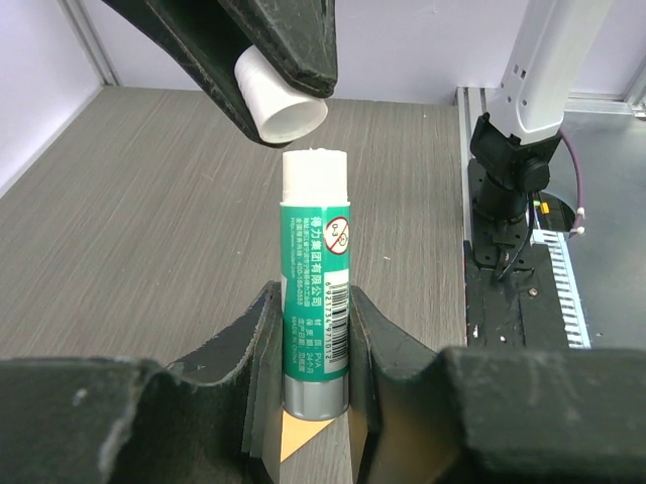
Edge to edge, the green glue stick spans 0.7 inches.
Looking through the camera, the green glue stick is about 4.0 inches away.
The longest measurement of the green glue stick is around 2.9 inches.
